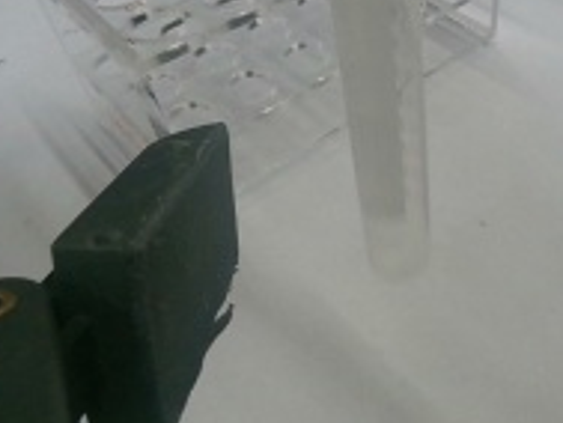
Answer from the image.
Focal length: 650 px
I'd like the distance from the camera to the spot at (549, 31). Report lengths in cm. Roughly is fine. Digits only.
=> 27
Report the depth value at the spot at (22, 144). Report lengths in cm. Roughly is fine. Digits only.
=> 28
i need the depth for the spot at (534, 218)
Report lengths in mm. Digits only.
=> 210
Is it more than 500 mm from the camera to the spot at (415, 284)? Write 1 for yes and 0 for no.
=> 0
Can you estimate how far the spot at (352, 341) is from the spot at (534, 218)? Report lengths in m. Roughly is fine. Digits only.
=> 0.07
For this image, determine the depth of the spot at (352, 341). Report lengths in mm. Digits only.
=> 194
